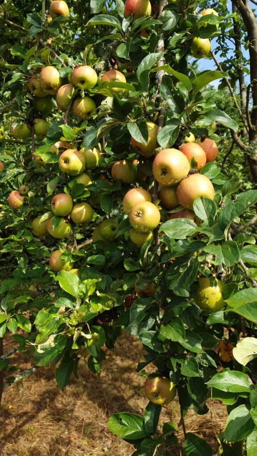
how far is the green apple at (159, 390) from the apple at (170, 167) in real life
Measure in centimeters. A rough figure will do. 49 centimeters
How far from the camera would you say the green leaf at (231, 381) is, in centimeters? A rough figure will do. 58 centimeters
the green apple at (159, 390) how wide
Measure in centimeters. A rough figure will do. 6 centimeters
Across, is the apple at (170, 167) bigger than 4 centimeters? yes
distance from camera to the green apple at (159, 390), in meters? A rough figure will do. 0.78 meters
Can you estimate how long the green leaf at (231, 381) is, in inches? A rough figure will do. 3 inches
